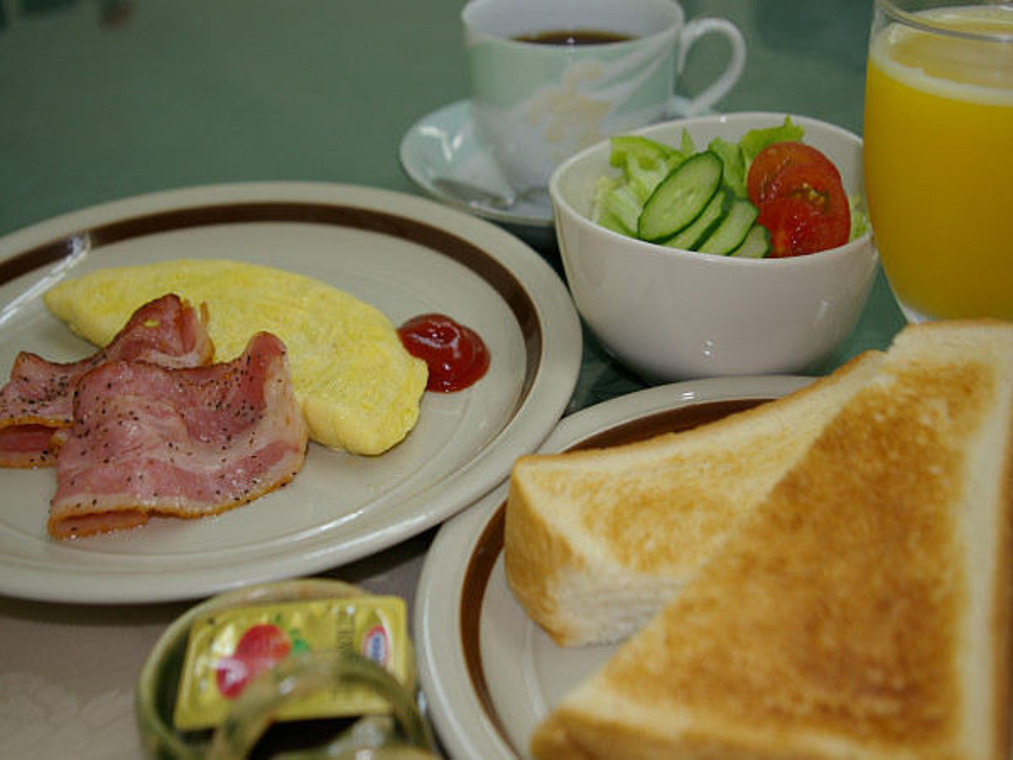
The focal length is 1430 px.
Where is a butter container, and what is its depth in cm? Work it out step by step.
Pixel: (289, 637)
Edges: (181, 674), (406, 632)
Size in pixels = sqrt((406 - 181)^2 + (674 - 632)^2) = 229 px
True size ≈ 6.1 cm
Depth = focal length * true size / size in pixels = 1430 * 6.1 / 229 = 38.1 cm
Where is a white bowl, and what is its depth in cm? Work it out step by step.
Pixel: (704, 286)
Edges: (563, 259), (866, 293)
Size in pixels = sqrt((866 - 563)^2 + (293 - 259)^2) = 305 px
True size ≈ 10.3 cm
Depth = focal length * true size / size in pixels = 1430 * 10.3 / 305 = 48.3 cm
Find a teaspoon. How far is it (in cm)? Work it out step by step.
Pixel: (485, 195)
Edges: (433, 184), (544, 196)
Size in pixels = sqrt((544 - 433)^2 + (196 - 184)^2) = 112 px
True size ≈ 5.0 cm
Depth = focal length * true size / size in pixels = 1430 * 5.0 / 112 = 63.8 cm
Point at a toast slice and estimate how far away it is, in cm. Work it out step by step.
Pixel: (649, 510)
Edges: (514, 591), (878, 362)
Size in pixels = sqrt((878 - 514)^2 + (591 - 362)^2) = 430 px
True size ≈ 12.8 cm
Depth = focal length * true size / size in pixels = 1430 * 12.8 / 430 = 42.6 cm
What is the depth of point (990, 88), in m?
0.44
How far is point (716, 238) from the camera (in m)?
0.48
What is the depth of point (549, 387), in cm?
48.3
